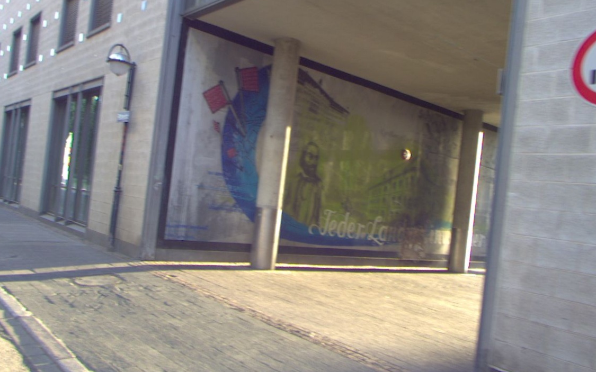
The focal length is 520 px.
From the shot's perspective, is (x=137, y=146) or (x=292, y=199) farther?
(x=292, y=199)

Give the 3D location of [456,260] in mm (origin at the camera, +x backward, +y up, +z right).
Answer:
(-14204, -1926, 4200)

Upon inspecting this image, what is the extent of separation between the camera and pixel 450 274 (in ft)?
45.5

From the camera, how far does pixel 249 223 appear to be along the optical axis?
10.3 m

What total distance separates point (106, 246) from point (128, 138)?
6.98 feet

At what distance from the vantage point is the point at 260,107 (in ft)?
34.0

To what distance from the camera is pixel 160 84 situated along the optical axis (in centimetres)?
899

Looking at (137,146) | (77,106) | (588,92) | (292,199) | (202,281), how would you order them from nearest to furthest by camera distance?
(588,92), (202,281), (137,146), (292,199), (77,106)

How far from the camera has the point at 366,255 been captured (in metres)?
12.7

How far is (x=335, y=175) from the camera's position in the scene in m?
11.9

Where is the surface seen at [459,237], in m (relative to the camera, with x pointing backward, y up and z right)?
(-14.15, -1.34, 4.26)

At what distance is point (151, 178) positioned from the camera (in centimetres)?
889

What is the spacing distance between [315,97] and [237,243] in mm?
3487

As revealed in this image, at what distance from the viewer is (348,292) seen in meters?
8.68

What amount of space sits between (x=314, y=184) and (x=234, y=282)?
3900 millimetres

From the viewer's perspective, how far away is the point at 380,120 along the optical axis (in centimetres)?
1277

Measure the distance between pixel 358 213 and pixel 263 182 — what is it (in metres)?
3.39

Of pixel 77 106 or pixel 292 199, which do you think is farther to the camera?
pixel 77 106

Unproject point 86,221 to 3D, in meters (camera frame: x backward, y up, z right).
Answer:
(-11.82, -0.81, -4.91)

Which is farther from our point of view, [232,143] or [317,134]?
[317,134]

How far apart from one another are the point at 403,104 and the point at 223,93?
17.6 feet

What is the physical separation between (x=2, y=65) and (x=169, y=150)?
14.1 meters

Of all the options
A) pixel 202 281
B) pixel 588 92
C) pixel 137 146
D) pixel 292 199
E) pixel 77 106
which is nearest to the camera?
pixel 588 92
